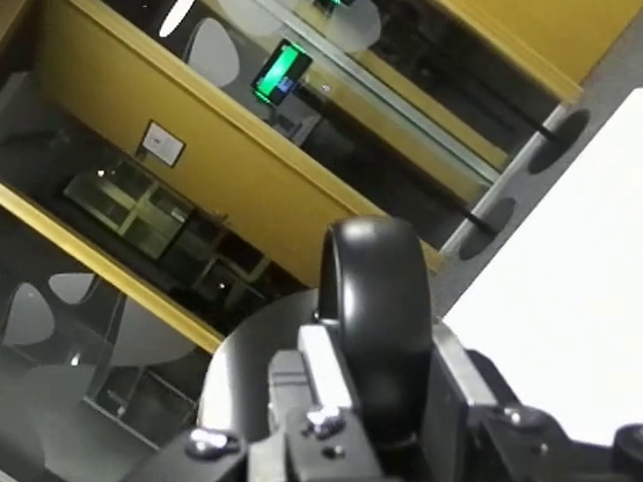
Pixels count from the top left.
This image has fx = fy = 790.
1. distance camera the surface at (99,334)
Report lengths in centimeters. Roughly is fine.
About 395 centimeters.
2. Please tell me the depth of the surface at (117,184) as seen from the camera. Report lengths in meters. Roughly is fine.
About 5.50 meters.
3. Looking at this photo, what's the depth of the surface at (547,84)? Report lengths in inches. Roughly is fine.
About 149 inches.
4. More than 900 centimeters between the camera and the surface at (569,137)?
No.
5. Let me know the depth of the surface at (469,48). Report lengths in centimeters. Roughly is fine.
About 392 centimeters.
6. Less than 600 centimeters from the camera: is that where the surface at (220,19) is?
Yes.
